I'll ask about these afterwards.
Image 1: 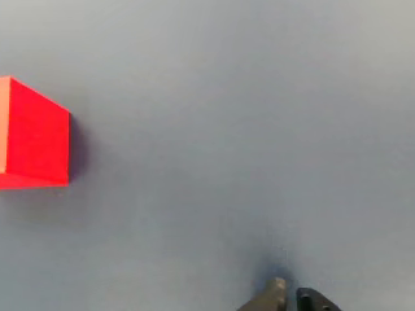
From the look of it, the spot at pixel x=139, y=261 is 0.145 m from the camera.
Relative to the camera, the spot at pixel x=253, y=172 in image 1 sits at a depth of 0.147 m.
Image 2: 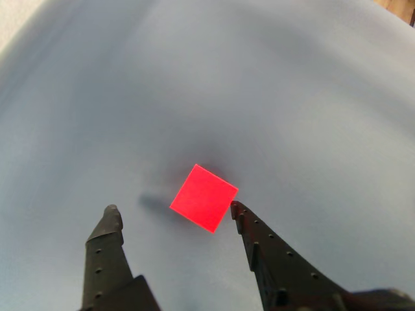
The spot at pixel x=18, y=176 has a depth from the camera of 0.131 m.
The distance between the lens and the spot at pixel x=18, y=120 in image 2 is 0.137 m.
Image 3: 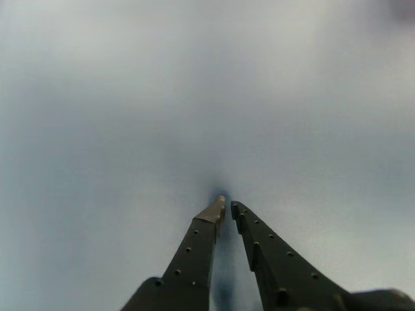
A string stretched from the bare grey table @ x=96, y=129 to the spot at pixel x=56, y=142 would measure 0.042 m.
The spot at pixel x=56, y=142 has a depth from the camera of 0.152 m.
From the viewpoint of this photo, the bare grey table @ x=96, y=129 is 0.151 m away.
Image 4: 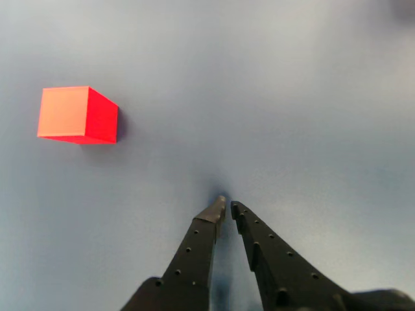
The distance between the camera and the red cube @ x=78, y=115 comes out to 0.114 m.
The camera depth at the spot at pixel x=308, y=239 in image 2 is 0.151 m.
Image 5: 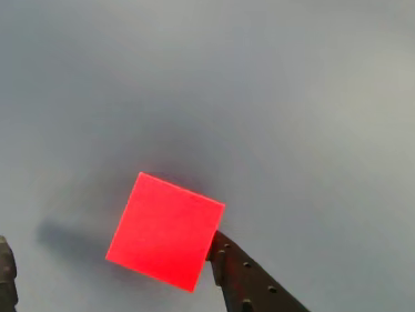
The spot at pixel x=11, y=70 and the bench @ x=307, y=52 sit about 0.158 m from each other.
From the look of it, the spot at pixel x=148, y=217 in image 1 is 0.149 m from the camera.
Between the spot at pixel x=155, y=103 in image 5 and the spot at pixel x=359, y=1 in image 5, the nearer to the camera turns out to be the spot at pixel x=155, y=103 in image 5.
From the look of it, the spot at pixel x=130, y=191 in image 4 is 0.141 m from the camera.
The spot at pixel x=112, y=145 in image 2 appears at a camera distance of 0.144 m.
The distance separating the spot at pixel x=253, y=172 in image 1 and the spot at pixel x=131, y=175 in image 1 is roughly 0.058 m.
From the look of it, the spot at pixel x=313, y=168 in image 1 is 0.144 m from the camera.
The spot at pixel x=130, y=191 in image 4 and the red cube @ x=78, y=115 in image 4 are 0.071 m apart.
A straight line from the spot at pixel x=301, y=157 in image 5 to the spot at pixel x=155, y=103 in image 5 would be 0.082 m long.
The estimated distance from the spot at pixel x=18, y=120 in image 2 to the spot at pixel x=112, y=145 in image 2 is 0.084 m.
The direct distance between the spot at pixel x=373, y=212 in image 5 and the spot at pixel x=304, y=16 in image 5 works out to 0.113 m.
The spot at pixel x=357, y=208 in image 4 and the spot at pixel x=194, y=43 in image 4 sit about 0.207 m from each other.
